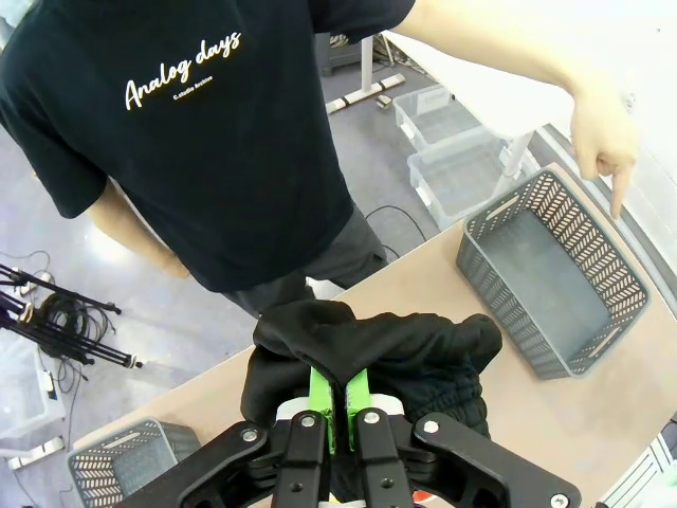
Query: Check whether point 485,149 lies at a greater depth than point 189,133. (yes/no)
Result: yes
Query: Give me the direct distance from point 177,54 to point 395,48. No need to be exact. Answer in a sentence.
Result: The segment joining point 177,54 and point 395,48 has a length of 220cm.
Query: how about point 177,54, is it farther than 70cm from the camera
(yes/no)
Result: no
Query: Depth to point 135,412, please. No need to be exact. Answer in a sentence.
Result: The distance between the lens and point 135,412 is 60cm.
Query: Check whether the distance from the camera to point 395,48 exceeds 300cm. (yes/no)
Result: no
Query: Which is the more distant of point 451,71 and point 348,98? Answer in a sentence.
Result: Of point 451,71 and point 348,98, the one sitting further away is point 348,98.
